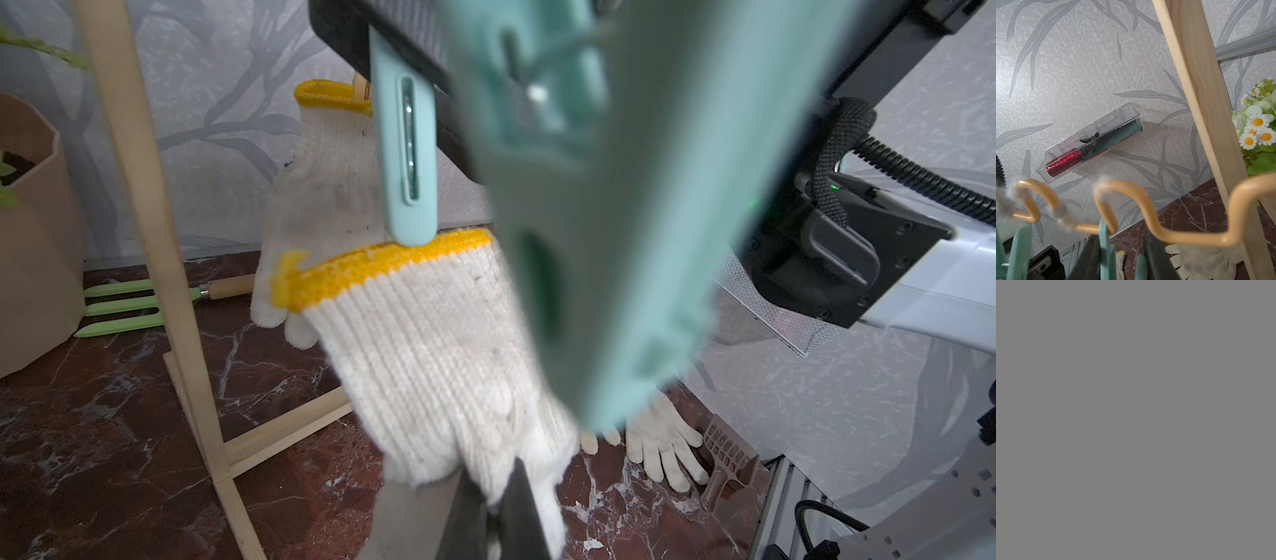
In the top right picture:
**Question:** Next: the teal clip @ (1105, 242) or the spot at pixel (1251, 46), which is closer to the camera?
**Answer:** The teal clip @ (1105, 242), I think.

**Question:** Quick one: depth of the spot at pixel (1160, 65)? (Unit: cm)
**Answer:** The spot at pixel (1160, 65) sits about 55.3 centimetres away.

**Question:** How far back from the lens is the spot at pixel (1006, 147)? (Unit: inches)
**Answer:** The camera is 20.5 inches from the spot at pixel (1006, 147).

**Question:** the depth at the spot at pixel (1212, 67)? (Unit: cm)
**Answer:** The depth is 11.5 centimetres.

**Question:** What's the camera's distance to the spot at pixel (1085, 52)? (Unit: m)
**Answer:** Somewhere near 0.494 metres.

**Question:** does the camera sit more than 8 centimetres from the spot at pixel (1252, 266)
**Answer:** Yes.

